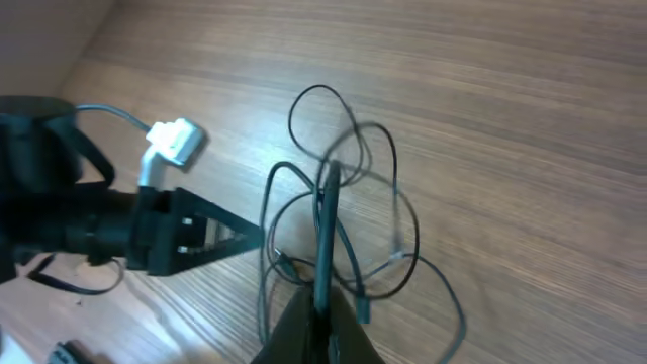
For the spot at column 269, row 254 and the spot at column 149, row 203, whose distance to the camera is larger? The farther one is the spot at column 269, row 254.
For the spot at column 44, row 138 and the spot at column 470, row 283, whose distance to the camera is larger? The farther one is the spot at column 470, row 283.
For the spot at column 617, row 243 and the spot at column 563, row 62, whose distance to the camera is larger? The farther one is the spot at column 563, row 62.
how far away is the spot at column 389, row 157 from the camera in this shot Close to 43.6 cm.
how far away is the spot at column 44, row 138 from the spot at column 389, row 157 I get 35.3 cm.
